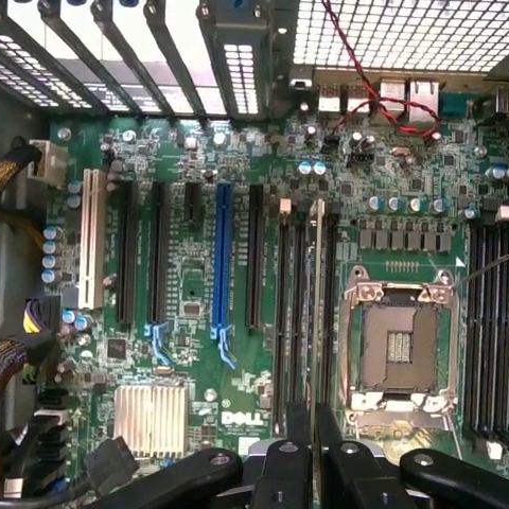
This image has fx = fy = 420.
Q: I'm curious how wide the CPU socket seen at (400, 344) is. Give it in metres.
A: 0.078 metres
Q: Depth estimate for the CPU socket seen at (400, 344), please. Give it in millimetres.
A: 271 millimetres
